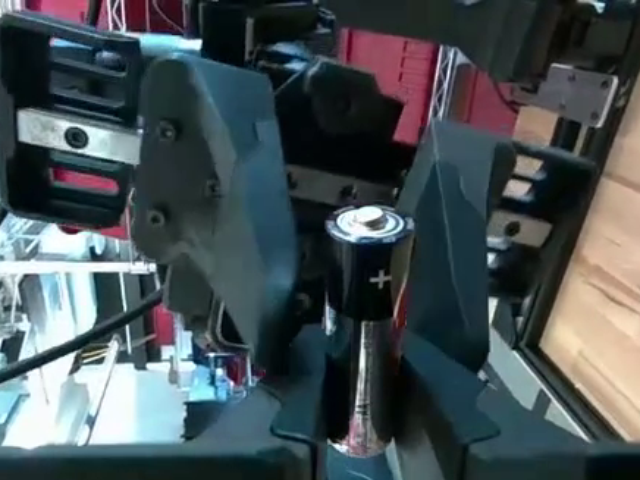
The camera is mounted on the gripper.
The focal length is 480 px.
> Not the length, the width: how wide is the battery?
1.3 cm.
> How far from the camera would you say the battery is?
[A] 8.0 cm
[B] 22.9 cm
[C] 13.5 cm
[A] 8.0 cm
> Give the true size of the battery along its longest axis.
[A] 2.2 cm
[B] 4.8 cm
[C] 1.0 cm
[D] 0.5 cm
[B] 4.8 cm
